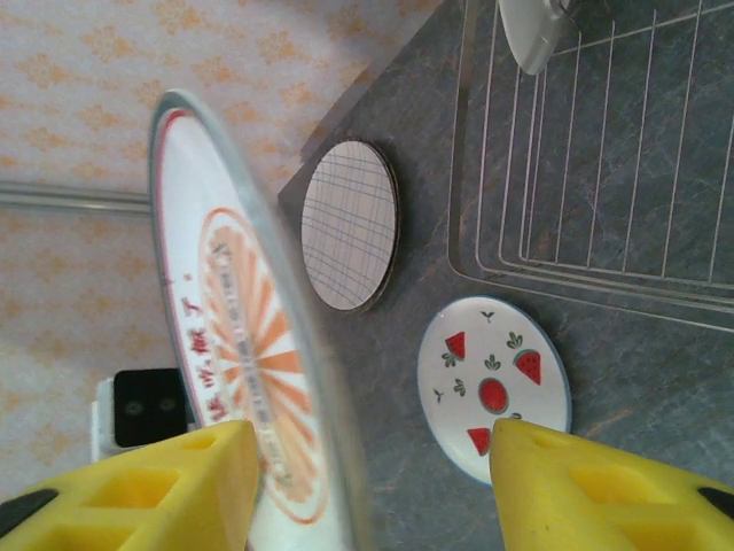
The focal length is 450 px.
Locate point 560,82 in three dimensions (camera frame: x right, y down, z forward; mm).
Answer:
(184, -185, 435)

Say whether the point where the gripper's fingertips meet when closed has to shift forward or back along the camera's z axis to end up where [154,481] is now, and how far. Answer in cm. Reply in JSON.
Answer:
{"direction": "back", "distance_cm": 2.2}

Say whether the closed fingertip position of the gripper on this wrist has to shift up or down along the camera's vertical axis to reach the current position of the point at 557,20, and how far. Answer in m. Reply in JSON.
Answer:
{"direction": "up", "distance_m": 0.233}

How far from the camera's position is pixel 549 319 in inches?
17.49

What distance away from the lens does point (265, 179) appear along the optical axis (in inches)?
34.82

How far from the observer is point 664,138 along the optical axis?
36.1 cm

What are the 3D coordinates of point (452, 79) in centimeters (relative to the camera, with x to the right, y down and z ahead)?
(9.9, -23.6, 54.9)

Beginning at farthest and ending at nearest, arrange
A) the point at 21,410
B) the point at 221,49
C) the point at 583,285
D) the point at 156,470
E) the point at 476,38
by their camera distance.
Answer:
1. the point at 21,410
2. the point at 221,49
3. the point at 476,38
4. the point at 583,285
5. the point at 156,470

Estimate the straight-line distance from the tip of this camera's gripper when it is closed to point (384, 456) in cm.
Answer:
61.4

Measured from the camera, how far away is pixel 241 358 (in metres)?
0.166

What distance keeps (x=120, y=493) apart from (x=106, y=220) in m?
0.875

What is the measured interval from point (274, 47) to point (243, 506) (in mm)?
609

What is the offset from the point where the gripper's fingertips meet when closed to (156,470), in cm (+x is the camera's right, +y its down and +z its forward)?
(-3.4, -0.4, -2.3)

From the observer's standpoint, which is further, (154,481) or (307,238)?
(307,238)

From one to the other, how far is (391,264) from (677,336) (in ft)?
1.099

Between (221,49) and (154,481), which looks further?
(221,49)

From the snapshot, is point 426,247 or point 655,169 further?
point 426,247

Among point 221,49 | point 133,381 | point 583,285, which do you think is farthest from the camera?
point 221,49

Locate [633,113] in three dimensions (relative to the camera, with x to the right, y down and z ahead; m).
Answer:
(0.224, -0.136, 0.380)

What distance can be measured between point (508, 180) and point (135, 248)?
0.686m

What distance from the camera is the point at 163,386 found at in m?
0.255

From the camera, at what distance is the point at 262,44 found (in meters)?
0.573

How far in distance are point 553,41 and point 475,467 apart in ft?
1.417

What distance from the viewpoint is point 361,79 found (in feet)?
2.202

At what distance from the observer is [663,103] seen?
361 mm

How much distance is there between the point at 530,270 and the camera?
463mm

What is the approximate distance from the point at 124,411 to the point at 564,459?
236 mm
